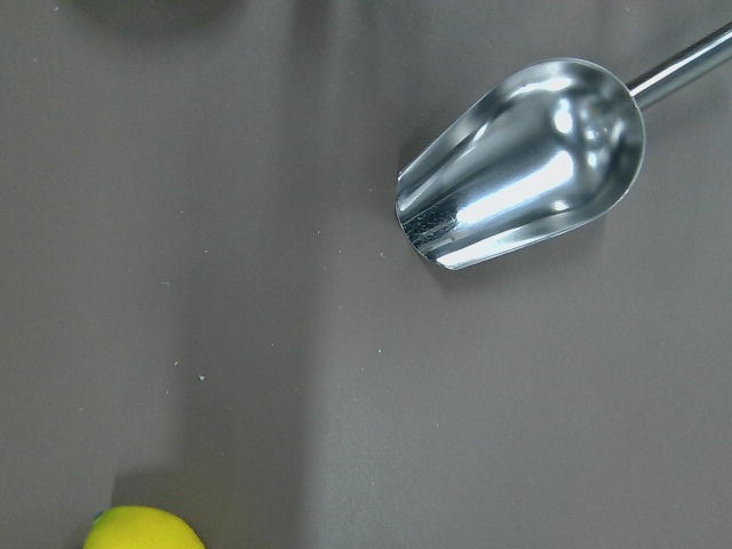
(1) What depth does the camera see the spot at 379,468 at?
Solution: Close to 345 millimetres.
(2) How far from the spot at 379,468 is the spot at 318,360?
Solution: Estimated: 81 millimetres.
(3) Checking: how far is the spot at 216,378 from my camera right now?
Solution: About 346 millimetres.
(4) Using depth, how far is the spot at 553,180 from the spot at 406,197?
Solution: I get 88 millimetres.
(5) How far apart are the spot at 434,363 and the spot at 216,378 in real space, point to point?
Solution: roughly 142 millimetres
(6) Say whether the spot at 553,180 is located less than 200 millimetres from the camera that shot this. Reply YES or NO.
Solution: NO
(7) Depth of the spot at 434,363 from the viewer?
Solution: Estimated at 344 millimetres.
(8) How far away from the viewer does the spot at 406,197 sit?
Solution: That's 332 millimetres.
